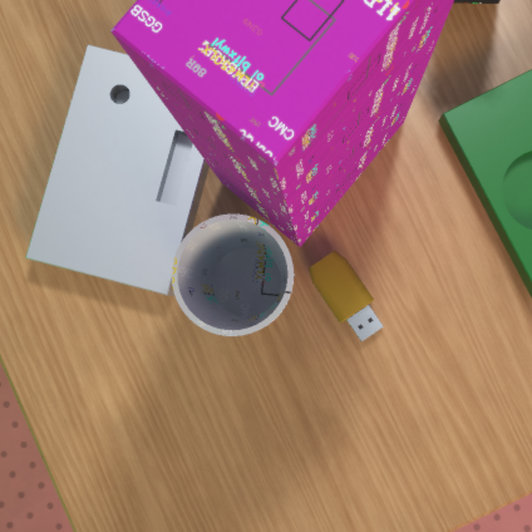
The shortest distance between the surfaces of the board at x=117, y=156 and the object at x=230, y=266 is 1.2 centimeters.
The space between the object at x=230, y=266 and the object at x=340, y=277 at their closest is 1.0 centimeters.
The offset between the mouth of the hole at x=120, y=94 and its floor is 1.1 centimeters.
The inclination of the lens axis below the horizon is 85 deg.
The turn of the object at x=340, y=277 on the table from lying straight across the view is 56 deg.
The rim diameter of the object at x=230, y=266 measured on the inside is 4.2 centimeters.
